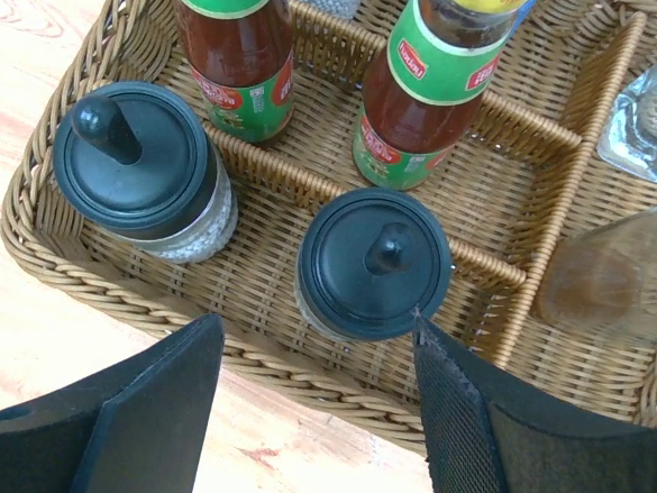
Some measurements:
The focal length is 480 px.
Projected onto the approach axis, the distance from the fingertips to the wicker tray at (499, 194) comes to sixteen centimetres.
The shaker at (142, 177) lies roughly ten centimetres from the fingertips.
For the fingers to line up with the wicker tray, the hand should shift eleven centimetres right.
